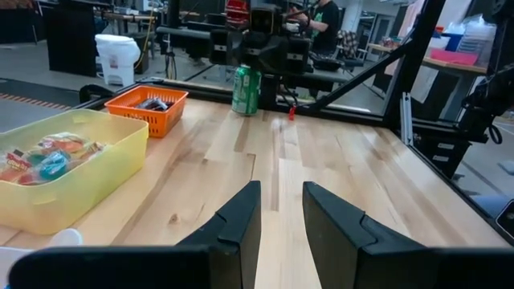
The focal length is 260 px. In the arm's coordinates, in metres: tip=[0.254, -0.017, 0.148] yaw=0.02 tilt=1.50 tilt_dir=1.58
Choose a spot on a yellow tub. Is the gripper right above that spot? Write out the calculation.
Yellow tub: at (42, 208)
Where the gripper would land: below the picture
Gap right in the picture ≈ -0.200 m
Gap up in the picture ≈ 0.107 m
Picture right, in the arm's axes = (cos(yaw), sin(yaw)) = (cos(0.02), sin(0.02)) = (1.000, 0.020)
Picture up, in the arm's axes = (-sin(yaw), cos(yaw)) = (-0.020, 1.000)
Move = gap right × picture right + gap up × picture up = -0.200 × (1.000, 0.020) + 0.107 × (-0.020, 1.000) = (-0.202, 0.103) m
New position = tip + move = (0.254, -0.017) + (-0.202, 0.103) = (0.052, 0.086) m
Length of the move = √((-0.202)² + 0.103²) = 0.227 m
Lined up (within 0.02 m)? 0.227 ≥ 0.02, so no
